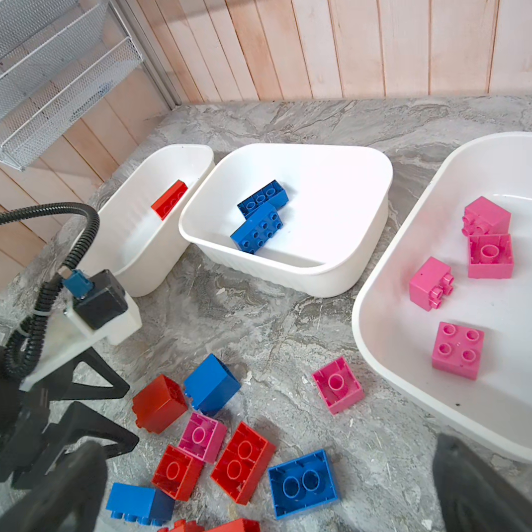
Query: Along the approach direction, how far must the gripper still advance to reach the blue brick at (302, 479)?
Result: 3.7 in
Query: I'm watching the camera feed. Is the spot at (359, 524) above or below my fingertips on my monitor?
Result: Below
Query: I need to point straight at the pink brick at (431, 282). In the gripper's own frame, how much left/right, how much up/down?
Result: Right by 5.8 in; down by 2.1 in
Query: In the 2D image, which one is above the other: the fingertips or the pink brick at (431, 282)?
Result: The pink brick at (431, 282)
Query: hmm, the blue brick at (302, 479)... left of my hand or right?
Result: Right
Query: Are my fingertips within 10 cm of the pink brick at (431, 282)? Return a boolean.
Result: False
